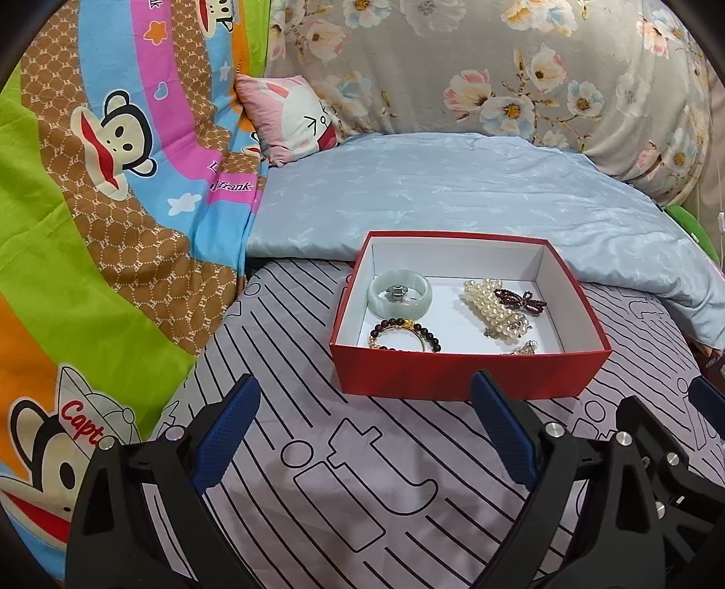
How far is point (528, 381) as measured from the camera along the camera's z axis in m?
0.18

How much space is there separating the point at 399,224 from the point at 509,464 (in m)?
0.36

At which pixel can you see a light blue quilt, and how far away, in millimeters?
(453, 200), 457 millimeters

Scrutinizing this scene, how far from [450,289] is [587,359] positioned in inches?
7.48

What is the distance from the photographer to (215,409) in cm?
8.0

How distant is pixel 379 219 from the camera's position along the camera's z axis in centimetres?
40.9

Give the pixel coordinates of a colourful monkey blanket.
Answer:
(91, 204)

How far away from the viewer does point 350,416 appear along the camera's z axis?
0.705 feet

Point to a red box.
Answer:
(467, 376)

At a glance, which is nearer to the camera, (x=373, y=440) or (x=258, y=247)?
(x=373, y=440)

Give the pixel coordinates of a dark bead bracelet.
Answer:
(404, 334)

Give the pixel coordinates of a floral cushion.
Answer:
(521, 68)

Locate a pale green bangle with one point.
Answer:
(400,295)

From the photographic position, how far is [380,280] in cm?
31.9

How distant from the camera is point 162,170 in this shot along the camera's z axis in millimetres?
370

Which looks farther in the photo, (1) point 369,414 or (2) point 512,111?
(2) point 512,111

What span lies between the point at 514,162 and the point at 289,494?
919 mm

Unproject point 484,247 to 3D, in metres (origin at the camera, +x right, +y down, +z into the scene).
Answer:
(0.148, -0.057, 0.313)

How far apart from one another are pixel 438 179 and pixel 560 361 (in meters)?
0.49

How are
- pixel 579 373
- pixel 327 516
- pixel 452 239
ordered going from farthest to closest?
pixel 452 239
pixel 579 373
pixel 327 516

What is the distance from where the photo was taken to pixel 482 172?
1.962 feet

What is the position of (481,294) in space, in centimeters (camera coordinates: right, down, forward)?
(12.8, 0.0, 28.0)

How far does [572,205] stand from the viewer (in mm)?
449
